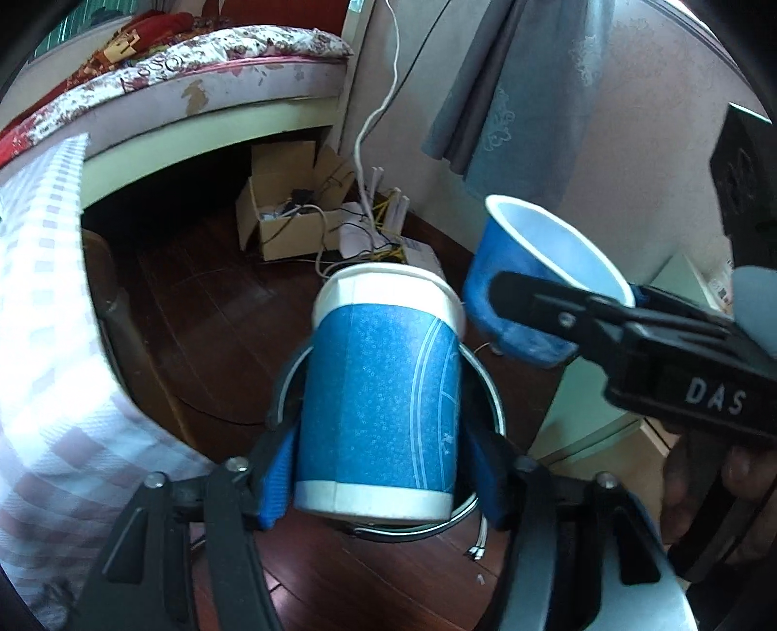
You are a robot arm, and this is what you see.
**Depth reading at the blue paper cup at (379, 432)? Roughly is fine.**
77 mm

**Give your best guess for how wide the blue paper cup at (379, 432) is. Roughly is fine.**
51 mm

